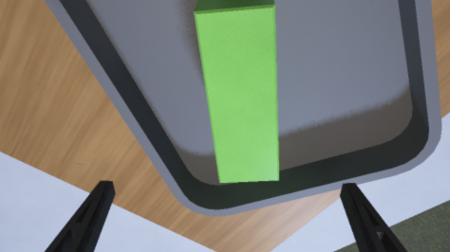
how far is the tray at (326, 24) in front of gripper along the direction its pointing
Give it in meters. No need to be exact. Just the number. 0.07
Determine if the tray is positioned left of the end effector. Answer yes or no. no
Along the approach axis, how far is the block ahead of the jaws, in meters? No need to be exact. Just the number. 0.02
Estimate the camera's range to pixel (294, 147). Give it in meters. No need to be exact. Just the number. 0.22
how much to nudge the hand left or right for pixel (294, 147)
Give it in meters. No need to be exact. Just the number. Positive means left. -0.04
